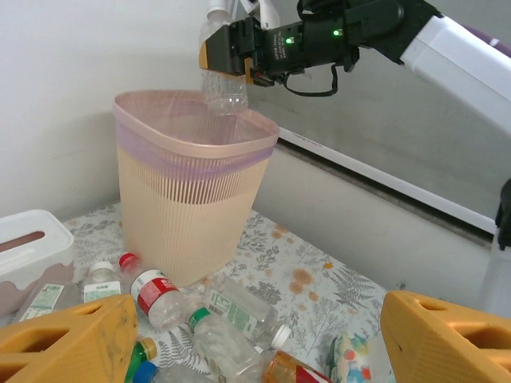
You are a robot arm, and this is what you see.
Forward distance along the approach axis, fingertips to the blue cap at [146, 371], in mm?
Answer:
approximately 196 millimetres
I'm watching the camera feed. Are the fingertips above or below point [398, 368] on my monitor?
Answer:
above
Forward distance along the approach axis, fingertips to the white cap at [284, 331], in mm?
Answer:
approximately 284 millimetres
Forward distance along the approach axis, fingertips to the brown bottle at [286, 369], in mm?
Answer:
approximately 221 millimetres
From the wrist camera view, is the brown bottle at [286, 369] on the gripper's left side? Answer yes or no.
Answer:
no
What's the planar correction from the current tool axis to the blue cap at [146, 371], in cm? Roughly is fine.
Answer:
14 centimetres to the left and 32 centimetres down
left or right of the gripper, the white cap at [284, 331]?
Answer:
right
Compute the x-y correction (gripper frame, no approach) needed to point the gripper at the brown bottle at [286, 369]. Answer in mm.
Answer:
44 millimetres to the right and 342 millimetres down
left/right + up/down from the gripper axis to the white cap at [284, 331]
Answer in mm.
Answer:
46 millimetres to the right and 341 millimetres down
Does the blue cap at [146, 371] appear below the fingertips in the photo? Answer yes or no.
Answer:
yes
